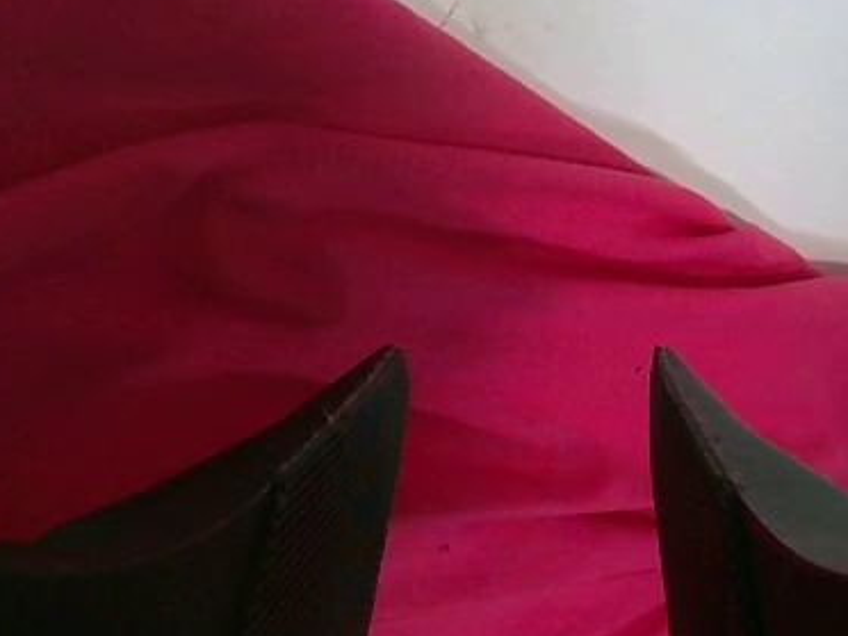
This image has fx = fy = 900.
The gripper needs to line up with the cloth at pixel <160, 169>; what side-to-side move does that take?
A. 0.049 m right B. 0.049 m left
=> B. 0.049 m left
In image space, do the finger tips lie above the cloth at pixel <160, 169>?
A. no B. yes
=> A. no
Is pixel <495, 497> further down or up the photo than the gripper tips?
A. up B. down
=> B. down
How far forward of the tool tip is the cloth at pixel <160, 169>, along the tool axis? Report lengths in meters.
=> 0.006 m
